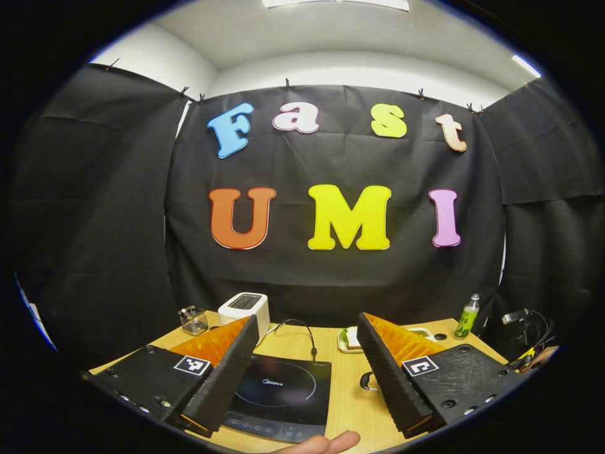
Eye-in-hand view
[request] Tell me how far into the scene the spot at x=374, y=121 sits, measured from the camera. (in mm)
[reply] About 805 millimetres.
[request] How far is it from the spot at x=248, y=169 over to the spot at x=411, y=239? (in mm)
[reply] 778 millimetres
[request] Under 500 millimetres from the camera, the spot at x=479, y=202?
[reply] No.
[request] Guess how far the spot at x=411, y=239 is from the lens. (in mm)
[reply] It's roughly 744 millimetres from the lens.
[request] Where along the depth axis is the spot at x=166, y=151, counting from the camera? (in mm)
[reply] Its depth is about 763 millimetres.
[request] camera to the spot at x=290, y=110 distance pls
(in mm)
[reply] 848 millimetres from the camera.
[request] If I'm looking through this camera, how far away is the spot at x=176, y=245? (in mm)
[reply] Roughly 838 millimetres.
[request] Determine whether the spot at x=248, y=169 is located at a distance greater than 1000 millimetres from the camera.
[reply] No.
